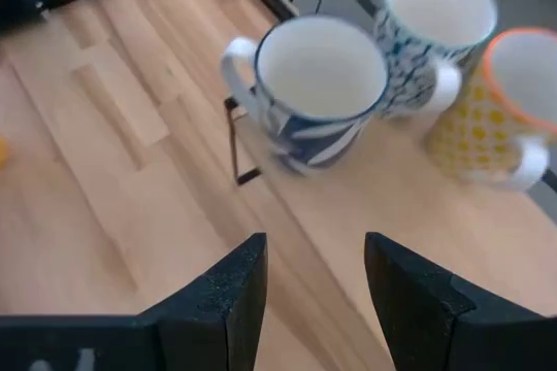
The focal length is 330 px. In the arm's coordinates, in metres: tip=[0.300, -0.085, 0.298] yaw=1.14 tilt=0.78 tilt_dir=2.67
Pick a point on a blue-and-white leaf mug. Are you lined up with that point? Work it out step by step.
Blue-and-white leaf mug: pixel (316, 88)
Spot straight below the gripper: (283, 310)
Gap right in the image ~ 0.013 m
Gap up in the image ~ 0.126 m
Image right, in the arm's axes = (cos(yaw), sin(yaw)) = (cos(1.14), sin(1.14)) = (0.418, 0.909)
Image up, in the arm's axes = (-sin(yaw), cos(yaw)) = (-0.909, 0.418)
Move = gap right * image right + gap up * image up = 0.013 * (0.418, 0.909) + 0.126 * (-0.909, 0.418) = (-0.109, 0.064) m
Goal = tip + move = (0.300, -0.085) + (-0.109, 0.064) = (0.191, -0.021) m
Distance to move = sqrt((-0.109)**2 + 0.064**2) = 0.126 m
Lined up (within 0.02 m)? 0.126 >= 0.02, so no
